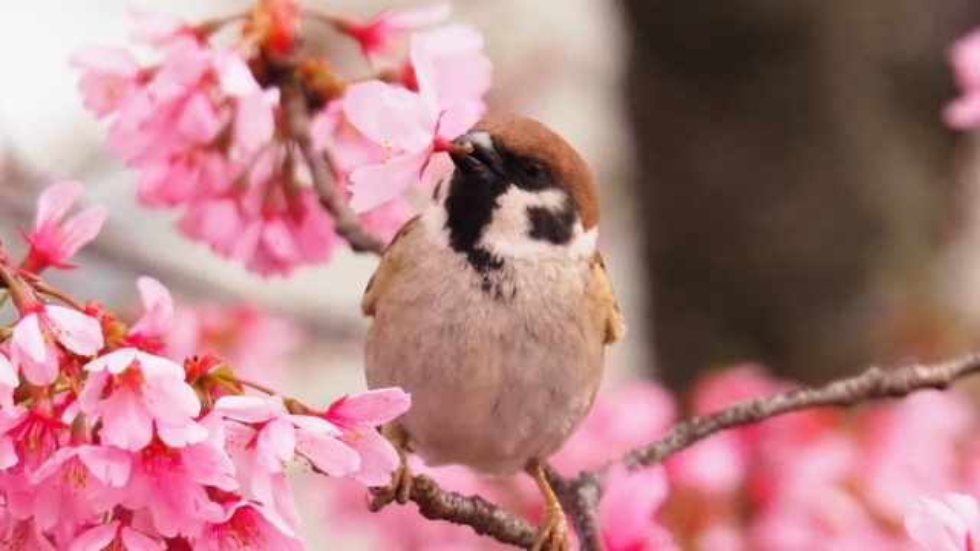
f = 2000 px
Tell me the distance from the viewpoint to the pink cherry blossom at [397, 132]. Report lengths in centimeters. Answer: 45.3 centimeters
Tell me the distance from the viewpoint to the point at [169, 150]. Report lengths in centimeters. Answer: 55.8 centimeters
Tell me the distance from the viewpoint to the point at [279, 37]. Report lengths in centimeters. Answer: 57.1 centimeters
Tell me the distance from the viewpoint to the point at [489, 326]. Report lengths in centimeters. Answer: 54.8 centimeters
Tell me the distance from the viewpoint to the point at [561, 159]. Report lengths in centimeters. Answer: 55.7 centimeters
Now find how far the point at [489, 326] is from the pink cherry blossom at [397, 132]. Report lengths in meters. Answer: 0.108 meters
